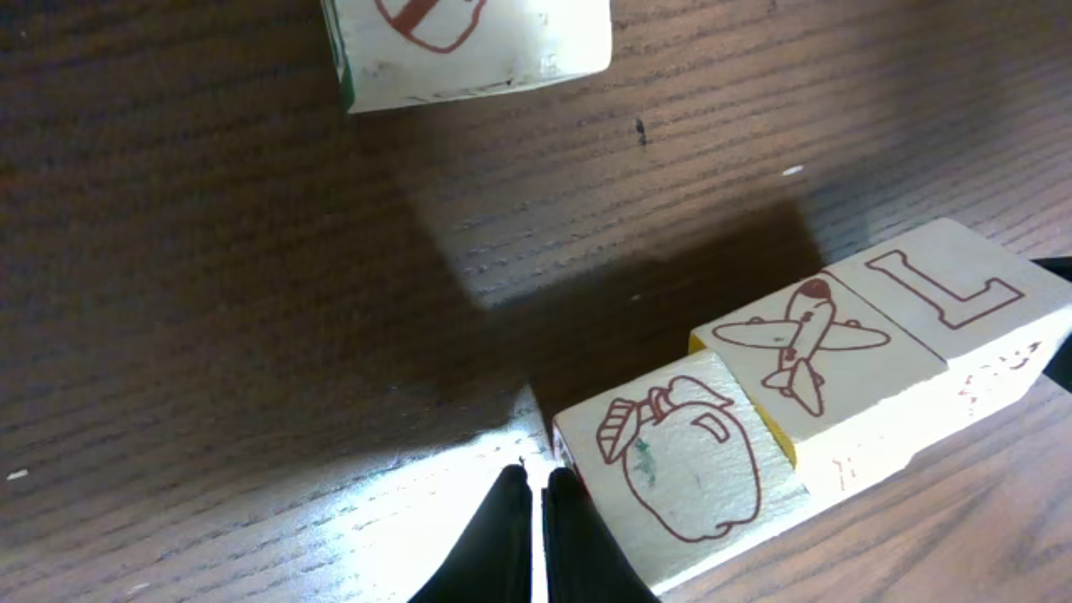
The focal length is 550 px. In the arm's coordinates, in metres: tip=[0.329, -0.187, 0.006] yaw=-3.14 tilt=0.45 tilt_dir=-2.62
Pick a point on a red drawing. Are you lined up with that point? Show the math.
Red drawing: at (649, 429)
Going straight down, the gripper lands at: (506, 454)
Offset right in the picture ≈ 0.014 m
Offset up in the picture ≈ 0.015 m
Picture right, in the arm's axes = (cos(yaw), sin(yaw)) = (cos(-3.14), sin(-3.14)) = (-1.000, -0.002)
Picture up, in the arm's axes = (-sin(yaw), cos(yaw)) = (0.002, -1.000)
Move = offset right · picture right + offset up · picture up = 0.014 · (-1.000, -0.002) + 0.015 · (0.002, -1.000) = (-0.014, -0.015) m
Goal = tip + move = (0.329, -0.187) + (-0.014, -0.015) = (0.315, -0.202) m
Distance to move = √((-0.014)² + (-0.015)²) = 0.021 m
Lined up (within 0.02 m)? 0.021 ≥ 0.02, so no
